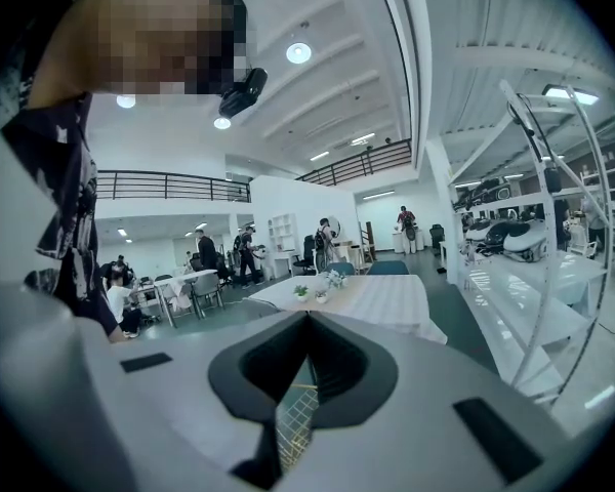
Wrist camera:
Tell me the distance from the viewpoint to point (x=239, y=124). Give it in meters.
4.73 m
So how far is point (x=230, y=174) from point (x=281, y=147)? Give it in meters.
2.73 m
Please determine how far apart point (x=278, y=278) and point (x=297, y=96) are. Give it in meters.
6.06 m
